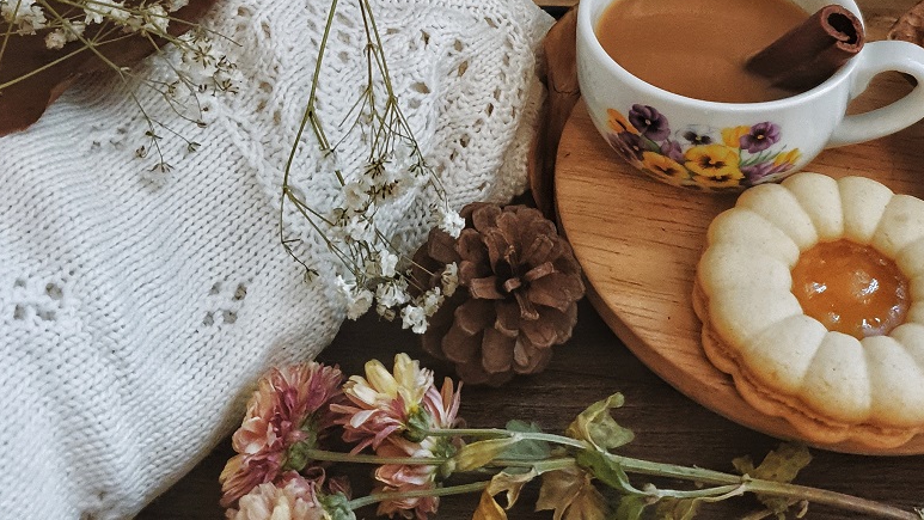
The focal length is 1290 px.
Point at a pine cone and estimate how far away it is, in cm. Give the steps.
Location: (502, 292)
Endpoints: (490, 383), (512, 206)
Apparent size = √((512 - 490)² + (383 - 206)²) = 178 px
True size ≈ 4.9 cm
Depth = focal length · true size / apparent size = 1290 · 4.9 / 178 = 35.5 cm
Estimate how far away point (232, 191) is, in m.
0.344
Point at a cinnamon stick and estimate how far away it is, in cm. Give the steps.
Location: (811, 49)
Endpoints: (760, 75), (860, 22)
Apparent size = √((860 - 760)² + (75 - 22)²) = 113 px
True size ≈ 3.1 cm
Depth = focal length · true size / apparent size = 1290 · 3.1 / 113 = 35.4 cm
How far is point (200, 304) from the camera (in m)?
0.336
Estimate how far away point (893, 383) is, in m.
0.326
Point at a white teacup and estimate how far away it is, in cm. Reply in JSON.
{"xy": [717, 124], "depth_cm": 35.3}
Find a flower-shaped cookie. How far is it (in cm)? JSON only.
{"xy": [877, 348], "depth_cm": 33.3}
